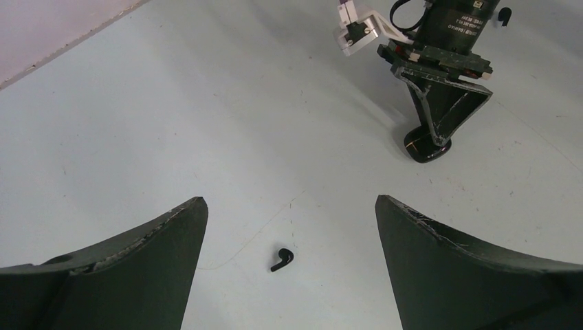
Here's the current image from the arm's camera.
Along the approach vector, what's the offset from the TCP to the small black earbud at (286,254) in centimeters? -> 5.7
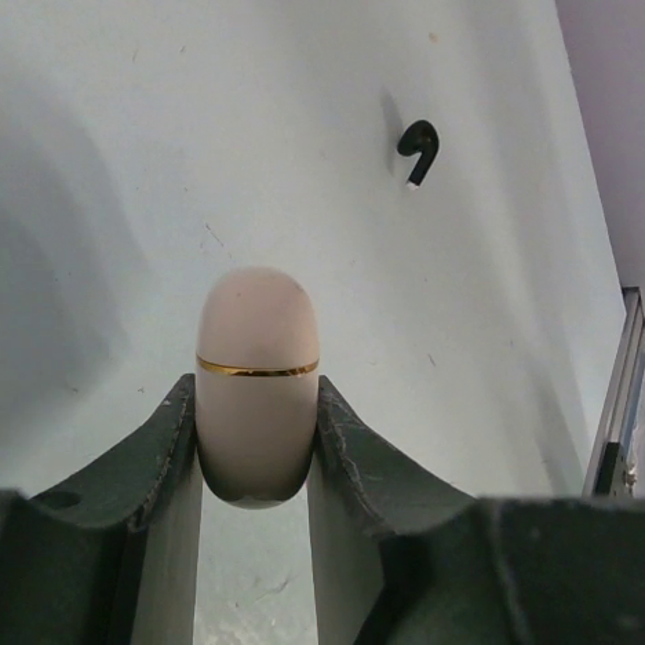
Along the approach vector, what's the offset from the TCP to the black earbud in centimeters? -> 14.6
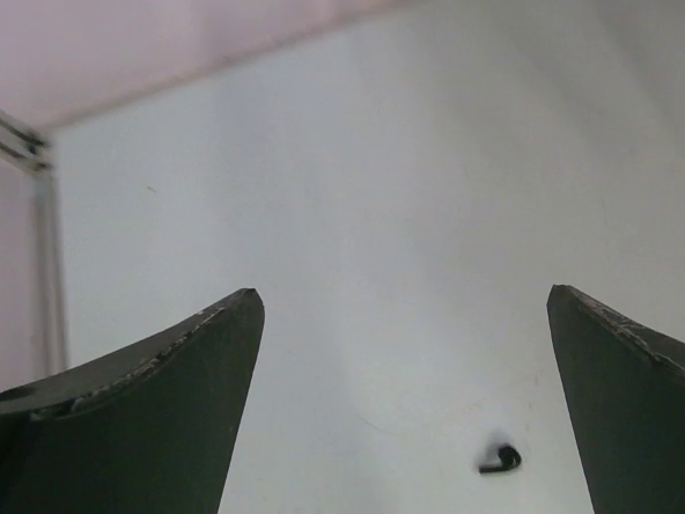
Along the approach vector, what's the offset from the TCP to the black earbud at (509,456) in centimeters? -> 2.6
